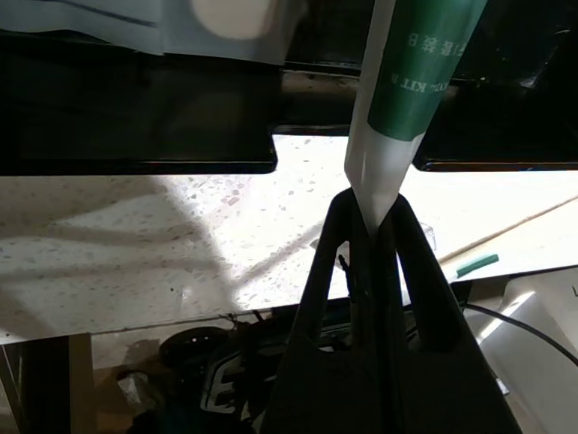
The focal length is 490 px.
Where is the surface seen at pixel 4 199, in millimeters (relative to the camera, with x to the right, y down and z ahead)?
(-98, -6, 178)

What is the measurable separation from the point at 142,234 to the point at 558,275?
18.58 inches

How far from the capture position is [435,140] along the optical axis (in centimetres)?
14.7

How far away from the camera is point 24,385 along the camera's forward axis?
0.787 meters

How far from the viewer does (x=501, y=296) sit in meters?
0.477

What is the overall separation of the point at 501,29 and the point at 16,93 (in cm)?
14.7

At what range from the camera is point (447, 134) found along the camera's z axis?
151mm

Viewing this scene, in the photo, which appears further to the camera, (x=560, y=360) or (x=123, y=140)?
(x=560, y=360)

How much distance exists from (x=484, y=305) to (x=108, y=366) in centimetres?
133.8

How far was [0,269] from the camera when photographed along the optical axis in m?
0.205

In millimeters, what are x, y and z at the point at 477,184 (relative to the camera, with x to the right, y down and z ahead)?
(107, -18, 266)

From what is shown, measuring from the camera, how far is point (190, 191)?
202 mm

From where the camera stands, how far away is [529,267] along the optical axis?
378 mm

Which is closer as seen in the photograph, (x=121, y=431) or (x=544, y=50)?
(x=544, y=50)

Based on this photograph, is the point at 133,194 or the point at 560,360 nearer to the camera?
the point at 133,194

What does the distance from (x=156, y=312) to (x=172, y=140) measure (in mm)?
168

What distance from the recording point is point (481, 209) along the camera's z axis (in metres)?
0.284
